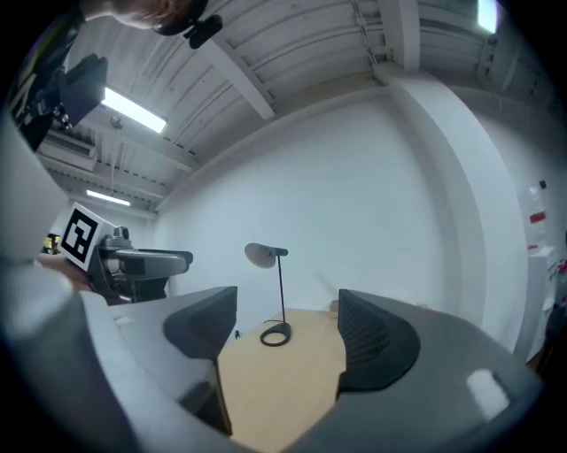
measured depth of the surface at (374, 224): 78 cm
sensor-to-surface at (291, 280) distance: 98 cm
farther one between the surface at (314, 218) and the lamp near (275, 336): the surface at (314, 218)
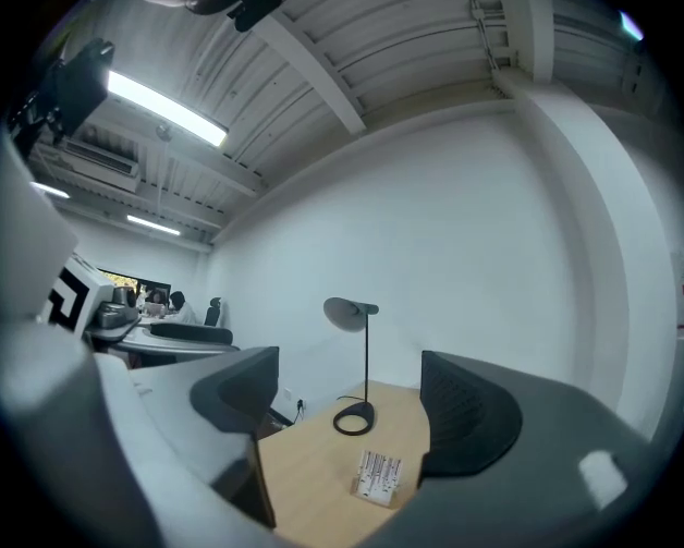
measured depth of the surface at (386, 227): 101 cm
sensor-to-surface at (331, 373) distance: 103 cm
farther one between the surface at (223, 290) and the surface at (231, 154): the surface at (223, 290)
